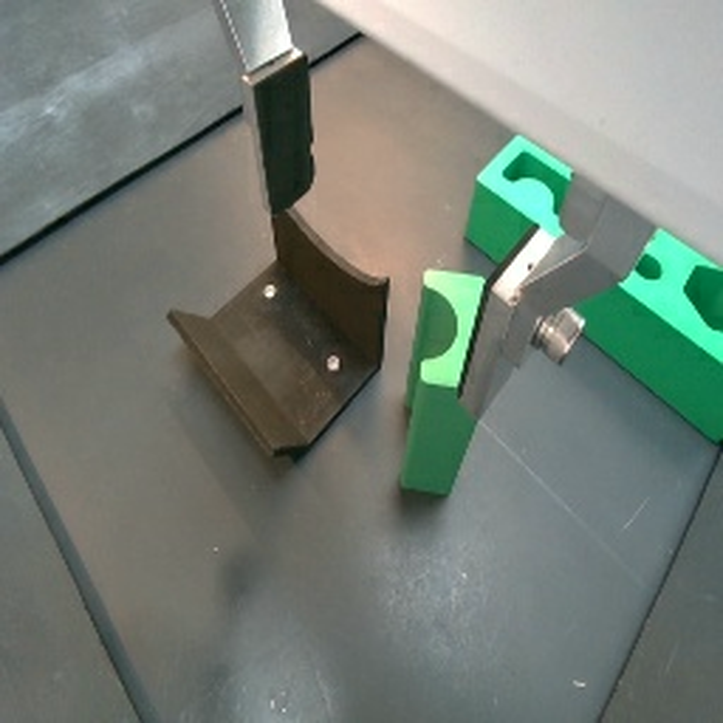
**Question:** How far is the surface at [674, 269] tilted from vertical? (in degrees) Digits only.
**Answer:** 90

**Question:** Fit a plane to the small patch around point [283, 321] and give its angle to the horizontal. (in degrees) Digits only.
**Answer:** 0

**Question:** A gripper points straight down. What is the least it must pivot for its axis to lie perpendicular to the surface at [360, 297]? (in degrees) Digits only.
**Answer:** 89

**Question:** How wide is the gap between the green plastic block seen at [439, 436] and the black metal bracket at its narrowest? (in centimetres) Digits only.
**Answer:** 2.6

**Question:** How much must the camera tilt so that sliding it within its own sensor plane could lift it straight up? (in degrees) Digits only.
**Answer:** 55

